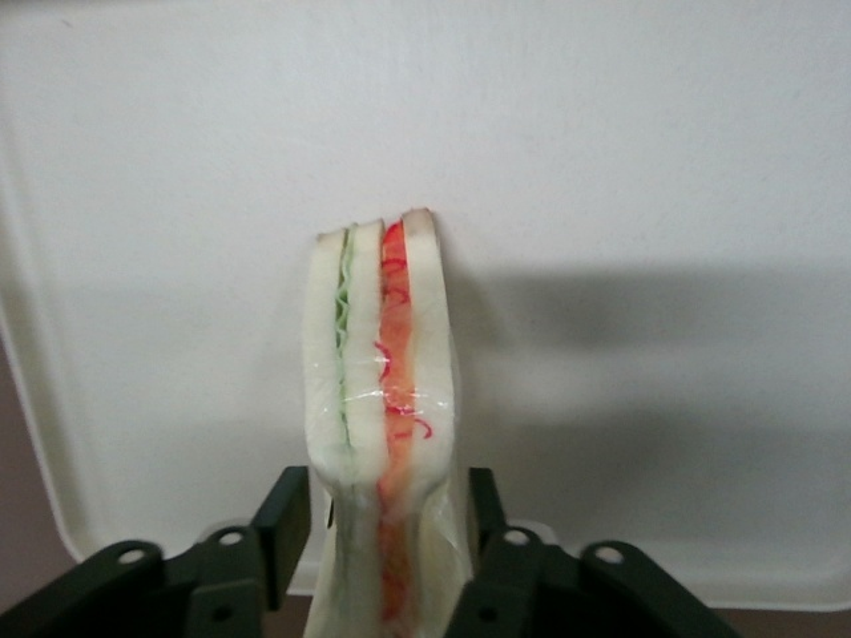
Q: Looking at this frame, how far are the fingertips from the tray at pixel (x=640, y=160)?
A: 14.7 cm.
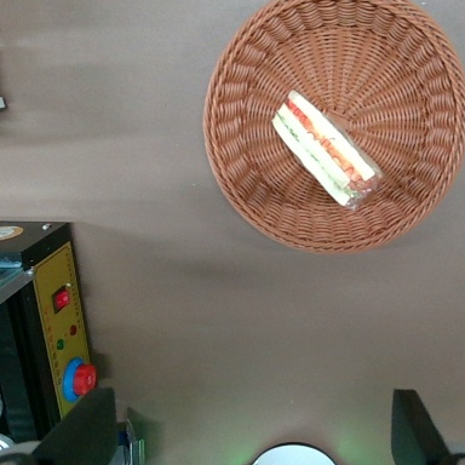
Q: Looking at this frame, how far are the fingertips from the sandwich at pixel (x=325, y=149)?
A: 35.5 cm.
